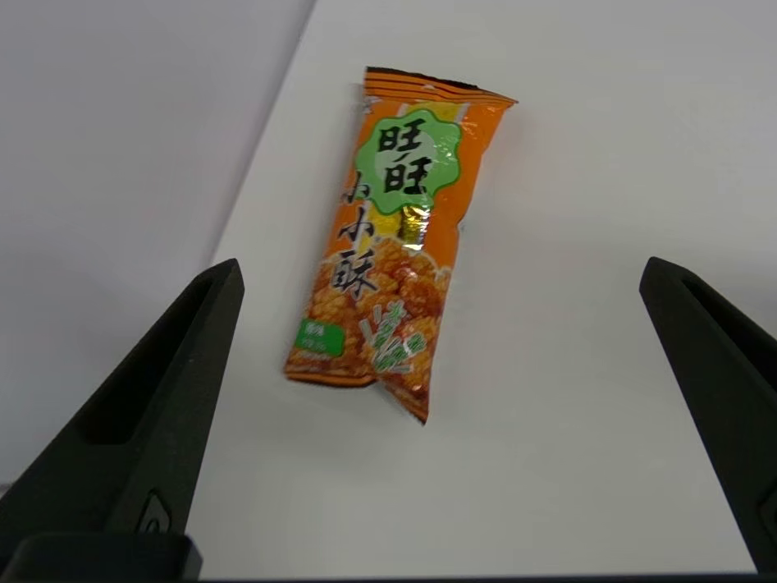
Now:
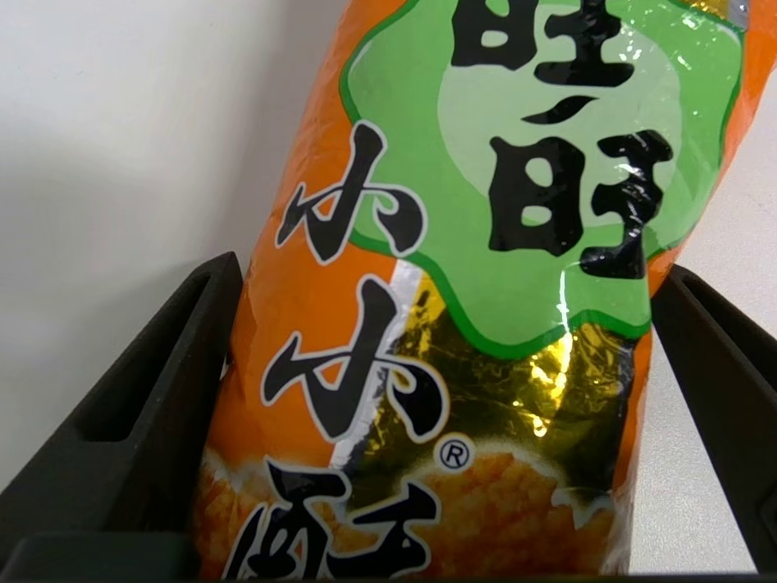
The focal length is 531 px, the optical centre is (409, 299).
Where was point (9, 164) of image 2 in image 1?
[279, 224]
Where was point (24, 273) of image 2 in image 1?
[290, 255]
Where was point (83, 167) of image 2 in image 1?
[299, 219]
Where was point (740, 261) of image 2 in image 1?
[527, 184]
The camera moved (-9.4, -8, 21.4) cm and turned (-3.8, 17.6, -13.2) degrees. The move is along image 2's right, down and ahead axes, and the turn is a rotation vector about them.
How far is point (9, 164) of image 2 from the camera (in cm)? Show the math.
Match in image 1: (279, 224)
Lens distortion: small
With the camera's turn undone = (279, 224) rotated by (3.8, -17.6, 13.2) degrees = (113, 123)
Parallax in x = 113 - 9 = 104 px
Pixels from centre = 113 - 409 = -296 px
Depth = (focal length * move right - pixels from centre * move ahead) / parallax = (531 * (-9.4) - (-296) * 21.4) / 104 = (-4991.4 - (-6334.4)) / 104 = 1343 / 104 = 12.9 cm
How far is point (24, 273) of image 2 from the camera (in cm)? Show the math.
Match in image 1: (290, 255)
Lens distortion: small
With the camera's turn undone = (290, 255) rotated by (3.8, -17.6, 13.2) degrees = (119, 161)
Parallax in y = 161 - 273 = -112 px
Pixels from centre = 161 - 299 = -138 px
Depth = (focal length * move down - pixels from centre * move ahead) / parallax = (531 * (-8) - (-138) * 21.4) / (-112) = (-4248 - (-2953.2)) / (-112) = -1294.8 / (-112) = 11.6 cm
